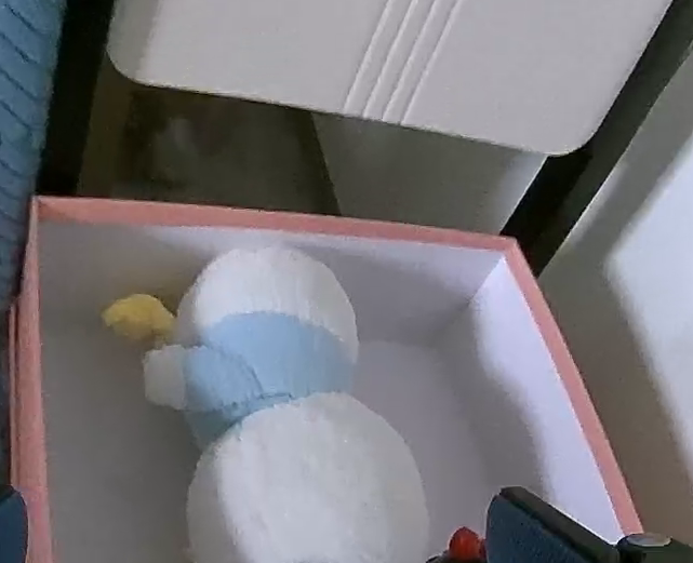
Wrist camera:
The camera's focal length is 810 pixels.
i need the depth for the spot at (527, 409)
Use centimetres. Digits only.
53.9
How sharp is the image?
Somewhat soft and grainy
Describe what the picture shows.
A white and light blue plush toy with a yellow part lies in an open box with pink edges, below a white panel with raised lines.
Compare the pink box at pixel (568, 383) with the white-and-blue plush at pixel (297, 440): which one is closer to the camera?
white-and-blue plush
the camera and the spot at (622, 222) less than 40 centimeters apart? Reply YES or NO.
NO
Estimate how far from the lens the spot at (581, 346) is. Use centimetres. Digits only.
71.0
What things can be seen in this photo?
A plush toy, a pink-edged box, a white panel, blue textured fabric and gripper parts
